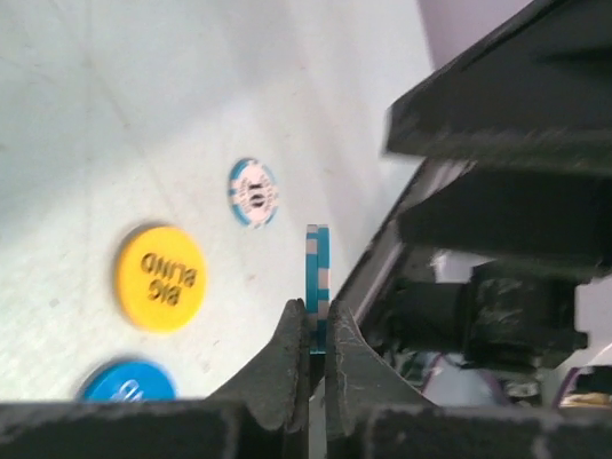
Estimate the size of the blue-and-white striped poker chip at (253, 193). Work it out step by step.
Physical span ≈ 4.0 cm
Edge pixels: (253, 159), (253, 227)
Span in pixels = 227 - 159 = 68 px
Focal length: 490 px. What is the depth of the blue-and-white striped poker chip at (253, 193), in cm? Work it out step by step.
Depth = focal length * physical span / span in pixels = 490 * 4.0 / 68 = 28.8 cm
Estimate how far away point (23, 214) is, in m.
0.180
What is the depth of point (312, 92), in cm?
35.1
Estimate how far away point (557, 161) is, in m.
0.104
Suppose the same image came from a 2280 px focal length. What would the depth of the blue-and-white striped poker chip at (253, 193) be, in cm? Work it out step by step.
Depth = focal length * physical span / span in pixels = 2280 * 4.0 / 68 = 134.1 cm
